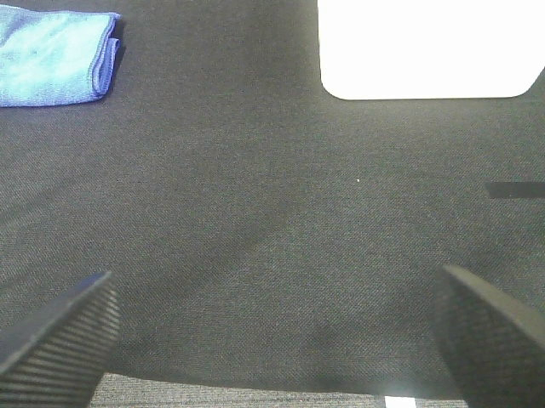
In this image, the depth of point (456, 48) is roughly 37 cm.
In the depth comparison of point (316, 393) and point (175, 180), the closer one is point (316, 393).
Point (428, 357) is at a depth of 30 cm.
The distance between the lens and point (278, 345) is 31 cm.
